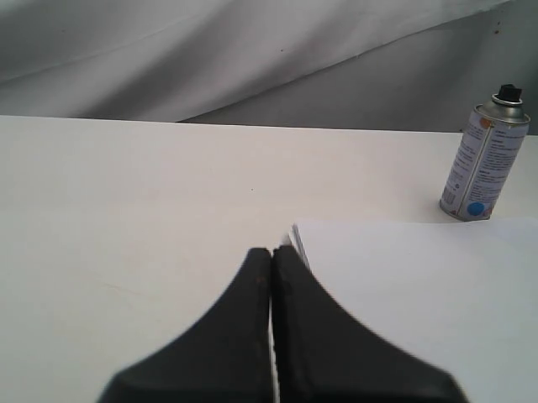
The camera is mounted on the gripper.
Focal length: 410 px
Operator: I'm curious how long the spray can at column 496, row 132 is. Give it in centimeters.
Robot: approx. 15.9 cm
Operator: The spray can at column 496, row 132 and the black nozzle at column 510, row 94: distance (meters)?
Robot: approx. 0.043 m
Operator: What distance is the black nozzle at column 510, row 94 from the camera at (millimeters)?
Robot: approx. 436 mm
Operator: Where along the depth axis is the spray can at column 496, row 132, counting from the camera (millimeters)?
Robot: approx. 434 mm
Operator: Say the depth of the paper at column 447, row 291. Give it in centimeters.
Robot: approx. 38.9 cm
